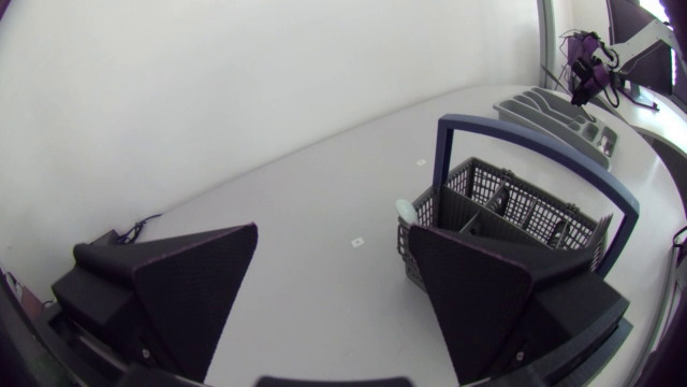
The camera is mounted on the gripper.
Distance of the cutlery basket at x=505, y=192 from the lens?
0.252m
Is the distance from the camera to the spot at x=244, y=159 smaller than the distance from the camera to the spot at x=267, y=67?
no
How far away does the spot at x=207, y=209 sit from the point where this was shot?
0.564m
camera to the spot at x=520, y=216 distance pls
0.244m
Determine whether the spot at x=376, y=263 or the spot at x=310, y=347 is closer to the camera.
the spot at x=310, y=347
